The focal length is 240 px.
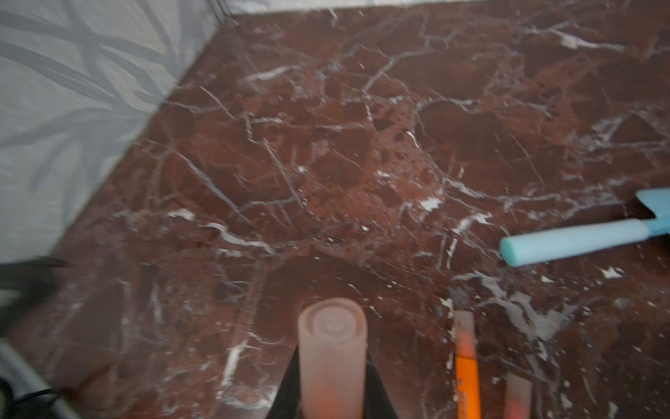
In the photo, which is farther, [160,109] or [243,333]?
[160,109]

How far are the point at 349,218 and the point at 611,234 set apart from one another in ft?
0.76

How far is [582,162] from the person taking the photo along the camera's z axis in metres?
0.26

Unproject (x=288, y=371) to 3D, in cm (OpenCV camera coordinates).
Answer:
(-1.4, 4.7, 7.4)

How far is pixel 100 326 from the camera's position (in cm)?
30.1

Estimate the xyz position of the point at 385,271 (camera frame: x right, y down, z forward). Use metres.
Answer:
(0.053, 0.062, 0.257)

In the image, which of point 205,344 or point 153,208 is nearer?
point 205,344

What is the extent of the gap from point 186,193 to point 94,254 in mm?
162

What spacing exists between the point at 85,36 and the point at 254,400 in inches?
24.14

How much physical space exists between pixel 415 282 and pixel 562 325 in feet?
0.39

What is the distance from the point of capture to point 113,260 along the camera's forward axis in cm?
34.2

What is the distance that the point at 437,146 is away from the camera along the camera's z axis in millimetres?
307

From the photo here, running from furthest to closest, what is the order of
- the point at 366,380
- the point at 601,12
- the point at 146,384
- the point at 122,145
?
the point at 122,145
the point at 601,12
the point at 146,384
the point at 366,380

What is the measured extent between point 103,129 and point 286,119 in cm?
38.6

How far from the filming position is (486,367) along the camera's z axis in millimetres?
208

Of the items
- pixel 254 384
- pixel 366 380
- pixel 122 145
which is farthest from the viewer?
pixel 122 145

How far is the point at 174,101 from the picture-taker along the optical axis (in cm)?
48.1

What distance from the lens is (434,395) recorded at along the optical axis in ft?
0.68

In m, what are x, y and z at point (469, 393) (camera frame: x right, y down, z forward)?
(0.106, 0.137, 0.193)

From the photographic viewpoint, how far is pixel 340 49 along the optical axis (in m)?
0.43

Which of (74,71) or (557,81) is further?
(74,71)

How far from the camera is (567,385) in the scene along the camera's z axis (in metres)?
0.19
